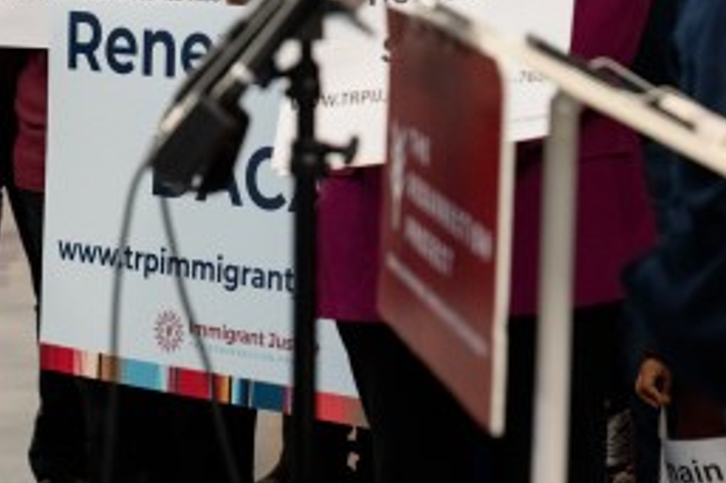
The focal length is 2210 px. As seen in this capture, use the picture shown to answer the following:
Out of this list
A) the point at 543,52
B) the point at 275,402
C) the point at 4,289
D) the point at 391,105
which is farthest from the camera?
the point at 4,289

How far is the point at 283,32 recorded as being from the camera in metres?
2.32

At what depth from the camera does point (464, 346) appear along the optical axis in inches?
81.2

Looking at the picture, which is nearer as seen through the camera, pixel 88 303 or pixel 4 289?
pixel 88 303

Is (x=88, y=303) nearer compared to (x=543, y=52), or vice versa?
(x=543, y=52)

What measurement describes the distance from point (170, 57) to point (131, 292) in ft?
1.65

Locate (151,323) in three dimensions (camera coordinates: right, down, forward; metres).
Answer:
(-0.42, 0.16, 4.40)

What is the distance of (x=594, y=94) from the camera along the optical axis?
1.88 metres

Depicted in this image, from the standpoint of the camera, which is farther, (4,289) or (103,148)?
(4,289)

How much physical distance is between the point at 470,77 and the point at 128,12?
2.34 m

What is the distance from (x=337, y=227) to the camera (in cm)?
348

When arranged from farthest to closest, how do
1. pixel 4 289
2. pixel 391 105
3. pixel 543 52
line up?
1. pixel 4 289
2. pixel 391 105
3. pixel 543 52

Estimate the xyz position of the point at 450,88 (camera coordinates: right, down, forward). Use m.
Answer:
(0.08, -0.14, 2.10)

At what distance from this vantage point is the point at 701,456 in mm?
3979

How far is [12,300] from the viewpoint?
8.08 meters

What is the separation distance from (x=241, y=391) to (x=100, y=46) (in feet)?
2.40

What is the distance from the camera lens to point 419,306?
226 cm

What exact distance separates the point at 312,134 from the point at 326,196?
105 cm

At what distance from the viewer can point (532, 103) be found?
332 centimetres

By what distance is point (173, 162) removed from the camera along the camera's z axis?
228cm

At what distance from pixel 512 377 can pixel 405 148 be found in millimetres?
1115

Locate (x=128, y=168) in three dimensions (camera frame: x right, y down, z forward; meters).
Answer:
(-0.46, -0.14, 4.33)

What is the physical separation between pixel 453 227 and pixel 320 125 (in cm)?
135
